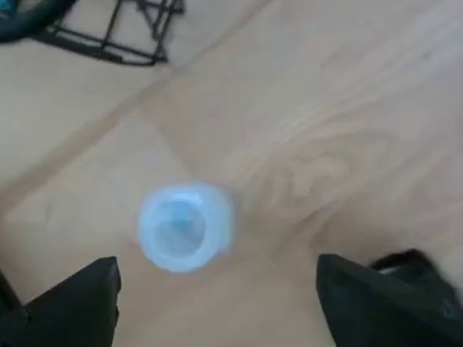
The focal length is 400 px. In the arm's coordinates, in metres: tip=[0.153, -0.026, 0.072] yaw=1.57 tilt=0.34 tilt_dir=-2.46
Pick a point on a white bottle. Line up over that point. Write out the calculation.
White bottle: pixel (185, 229)
Where the gripper would land: (242, 221)
Offset right in the image: about -0.018 m
Offset up in the image: about 0.004 m
Image right, in the arm's axes = (cos(yaw), sin(yaw)) = (cos(1.57), sin(1.57)) = (0.001, 1.000)
Image up, in the arm's axes = (-sin(yaw), cos(yaw)) = (-1.000, 0.001)
Move = offset right * image right + offset up * image up = -0.018 * (0.001, 1.000) + 0.004 * (-1.000, 0.001) = (-0.004, -0.018) m
New position = tip + move = (0.153, -0.026) + (-0.004, -0.018) = (0.149, -0.044) m
Length of the move = sqrt((-0.004)^2 + (-0.018)^2) = 0.018 m
Lined up to begin with (within 0.02 m)? 0.018 < 0.02, so yes
